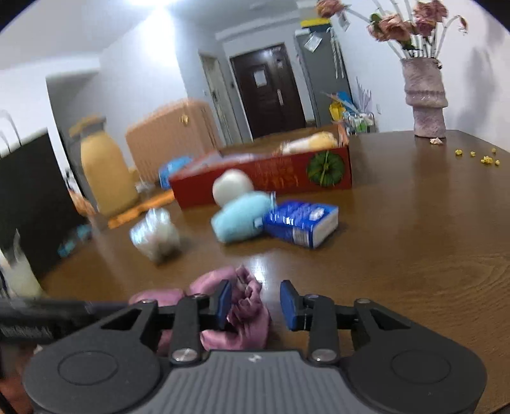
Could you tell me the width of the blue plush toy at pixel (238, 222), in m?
Roughly 0.080 meters.
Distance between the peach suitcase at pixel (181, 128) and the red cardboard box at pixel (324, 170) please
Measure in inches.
Roughly 20.5 inches.
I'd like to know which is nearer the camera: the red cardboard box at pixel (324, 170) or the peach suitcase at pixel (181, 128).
The red cardboard box.
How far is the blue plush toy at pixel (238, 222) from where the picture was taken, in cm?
Roughly 28.5 centimeters.
